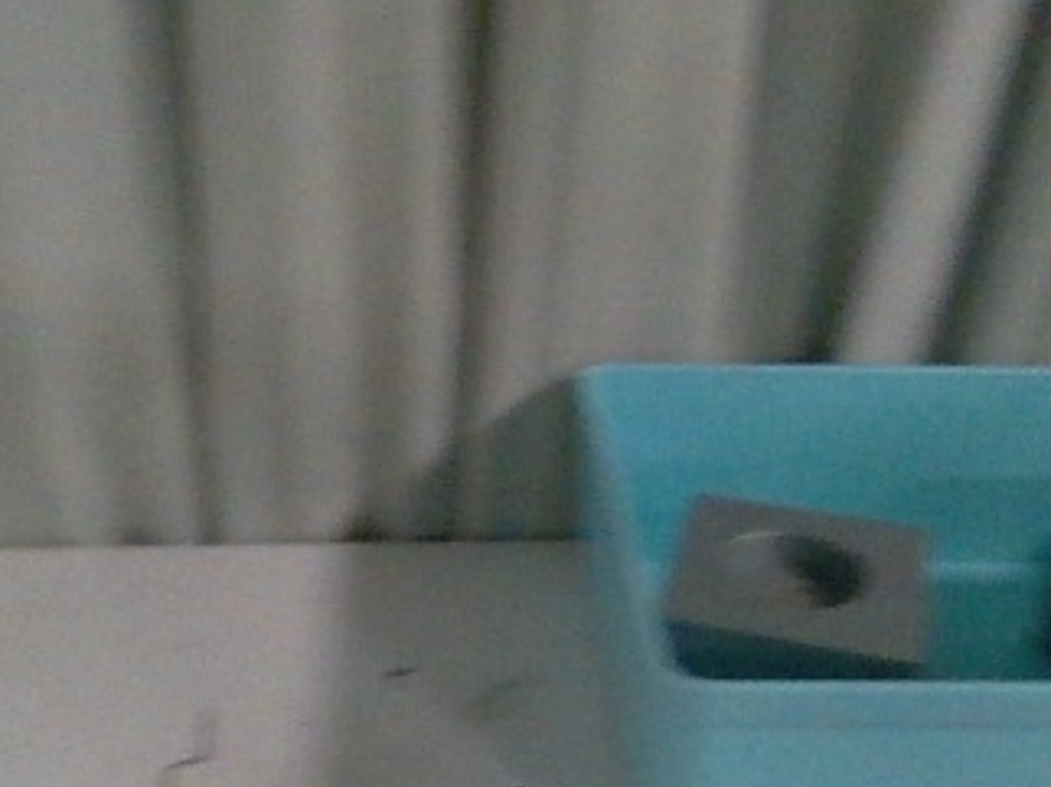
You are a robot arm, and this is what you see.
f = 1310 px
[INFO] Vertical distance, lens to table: 0.34 m.
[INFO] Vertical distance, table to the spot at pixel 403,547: 0.00 m.
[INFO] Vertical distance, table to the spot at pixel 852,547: 0.09 m.
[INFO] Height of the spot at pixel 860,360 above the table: 0.10 m.
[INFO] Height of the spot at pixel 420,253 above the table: 0.15 m.
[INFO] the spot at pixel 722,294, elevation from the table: 0.13 m.
